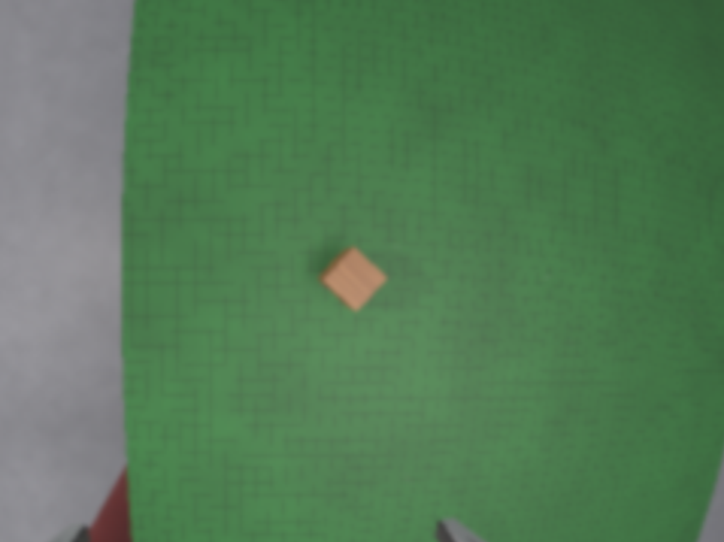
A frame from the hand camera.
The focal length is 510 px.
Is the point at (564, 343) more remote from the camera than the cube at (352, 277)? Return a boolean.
true
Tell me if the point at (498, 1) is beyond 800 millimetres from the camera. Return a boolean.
false
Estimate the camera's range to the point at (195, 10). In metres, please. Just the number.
0.333
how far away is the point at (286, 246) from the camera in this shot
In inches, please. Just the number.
13.8
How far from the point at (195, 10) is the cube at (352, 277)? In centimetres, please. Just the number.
22.6
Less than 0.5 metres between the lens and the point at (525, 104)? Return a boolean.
true
